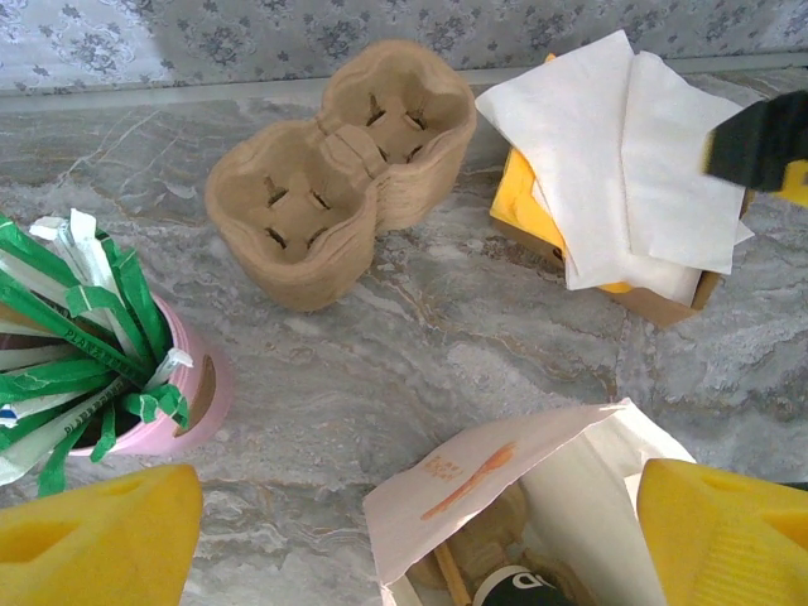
Operator: Looking down the gripper's axis, how far ahead of the tips is the takeout coffee @ (518, 588) (cm)? Just the number.
Robot: 16.1
Operator: For alignment with the bag @ (505, 474), what lateral step should the arm take (cm)?
Robot: right: 3.5
Operator: gripper pushed 14 centimeters where it points... still short of the bag @ (505, 474)? (yes/no)
Robot: no
Operator: In the image, to point at the takeout coffee @ (518, 588), up or down for the end effector?
Robot: down
Operator: Tell me the sideways distance I'd have to cover to line up with the takeout coffee @ (518, 588). Report lengths in cm.
Robot: right: 7.4
